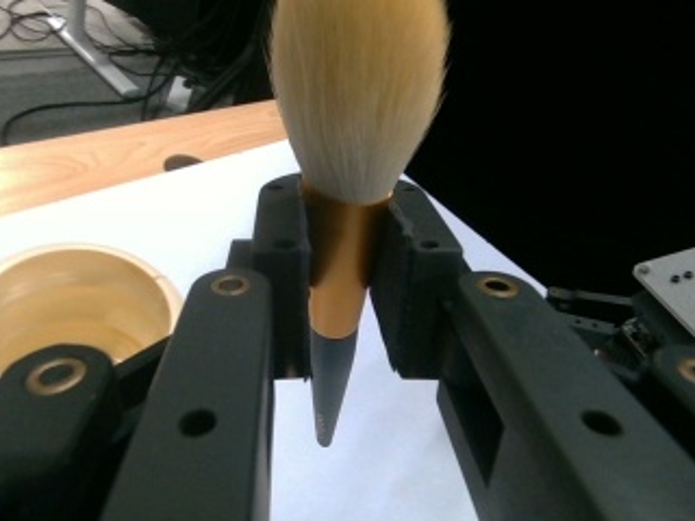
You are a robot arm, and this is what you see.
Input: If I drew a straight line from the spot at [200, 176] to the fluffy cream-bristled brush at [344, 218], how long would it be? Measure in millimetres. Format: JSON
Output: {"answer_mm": 391}
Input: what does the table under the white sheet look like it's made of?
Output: light wood or wood laminate
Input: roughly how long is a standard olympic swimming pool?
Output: 50 metres
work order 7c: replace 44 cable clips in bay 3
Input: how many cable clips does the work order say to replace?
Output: it says to replace 44 cable clips.
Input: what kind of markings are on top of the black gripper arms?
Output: they have round holes, some of them lined with brass-coloured rings.
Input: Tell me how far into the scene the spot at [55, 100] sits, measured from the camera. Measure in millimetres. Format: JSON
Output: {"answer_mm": 1483}
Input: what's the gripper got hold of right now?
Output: it's holding a makeup-style brush with its bristles pointing up.
